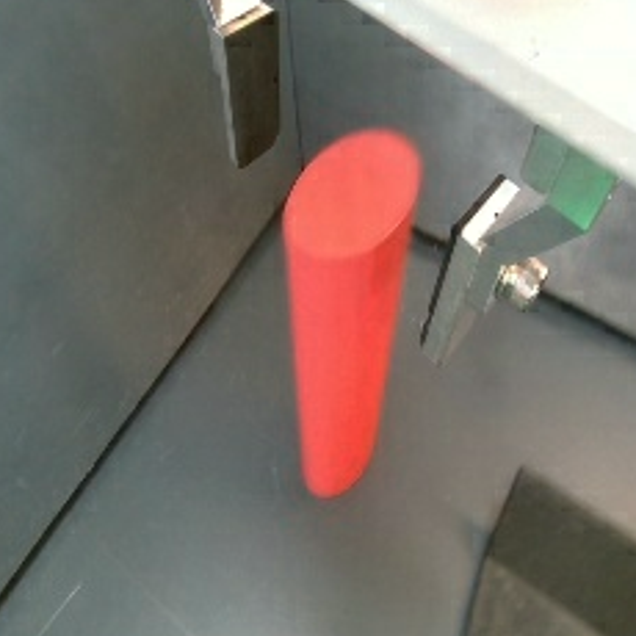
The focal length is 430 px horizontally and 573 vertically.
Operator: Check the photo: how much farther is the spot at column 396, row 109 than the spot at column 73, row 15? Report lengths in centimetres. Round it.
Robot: 8 centimetres.
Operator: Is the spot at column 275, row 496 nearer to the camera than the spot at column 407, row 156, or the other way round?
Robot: The spot at column 407, row 156.
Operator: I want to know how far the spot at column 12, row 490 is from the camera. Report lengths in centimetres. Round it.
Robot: 22 centimetres.
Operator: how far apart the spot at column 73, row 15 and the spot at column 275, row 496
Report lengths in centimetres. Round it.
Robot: 25 centimetres.
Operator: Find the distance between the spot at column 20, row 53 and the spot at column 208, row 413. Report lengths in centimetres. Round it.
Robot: 19 centimetres.
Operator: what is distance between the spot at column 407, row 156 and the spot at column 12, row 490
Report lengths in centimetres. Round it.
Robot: 23 centimetres.
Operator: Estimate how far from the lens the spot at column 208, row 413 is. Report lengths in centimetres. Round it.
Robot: 27 centimetres.
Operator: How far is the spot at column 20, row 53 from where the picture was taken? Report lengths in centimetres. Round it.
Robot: 24 centimetres.
